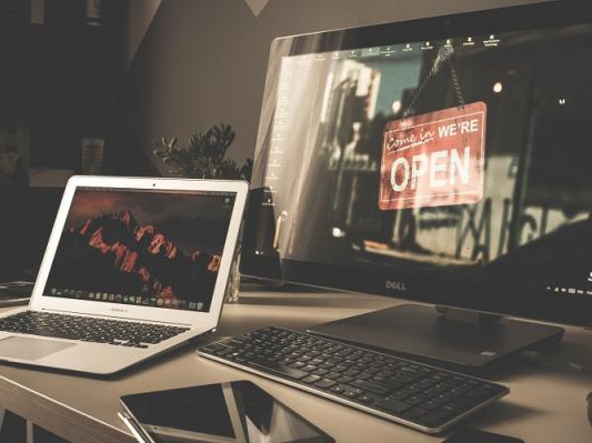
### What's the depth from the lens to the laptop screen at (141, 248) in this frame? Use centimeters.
The laptop screen at (141, 248) sits about 139.2 cm away.

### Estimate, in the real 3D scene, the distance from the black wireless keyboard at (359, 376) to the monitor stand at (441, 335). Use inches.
Around 9.4 in, point to point.

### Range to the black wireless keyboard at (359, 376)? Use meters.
Somewhere near 1.034 m.

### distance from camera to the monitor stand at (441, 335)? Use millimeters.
Close to 1244 mm.

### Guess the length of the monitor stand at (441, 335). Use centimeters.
It's about 34.0 cm long.

